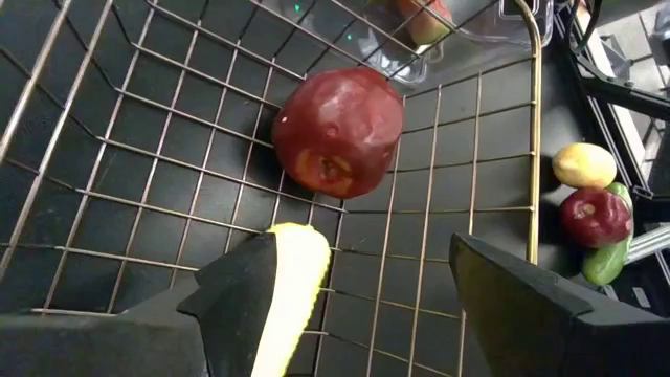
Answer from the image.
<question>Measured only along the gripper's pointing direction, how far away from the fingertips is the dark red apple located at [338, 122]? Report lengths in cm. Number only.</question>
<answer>7.5</answer>
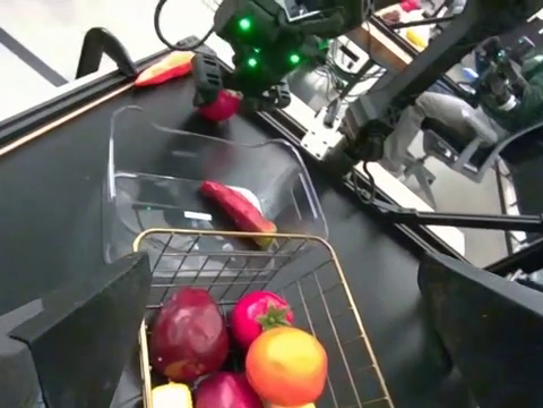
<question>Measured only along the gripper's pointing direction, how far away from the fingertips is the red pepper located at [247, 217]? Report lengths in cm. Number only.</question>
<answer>36.7</answer>
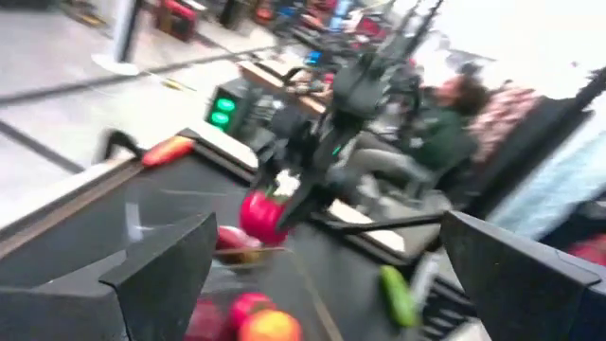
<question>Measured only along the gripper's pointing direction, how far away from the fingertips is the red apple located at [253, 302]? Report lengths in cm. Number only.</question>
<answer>27.7</answer>
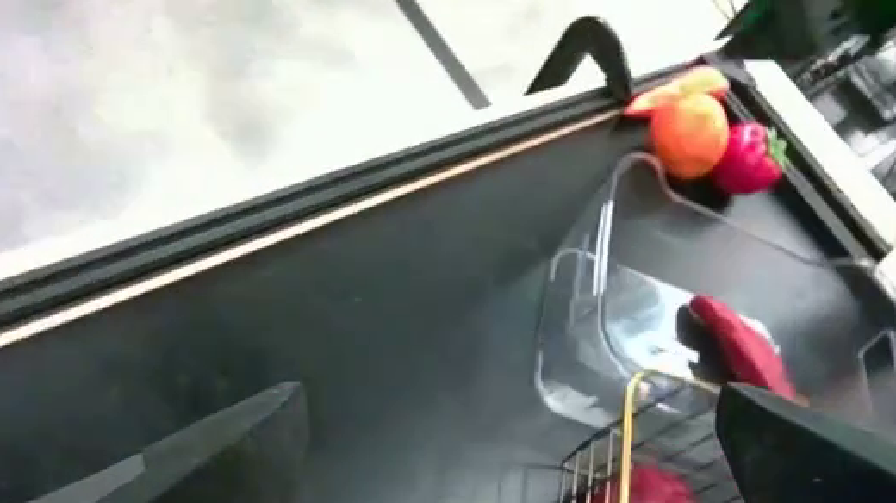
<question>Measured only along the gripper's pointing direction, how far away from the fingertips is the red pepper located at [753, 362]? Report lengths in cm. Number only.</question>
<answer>30.3</answer>
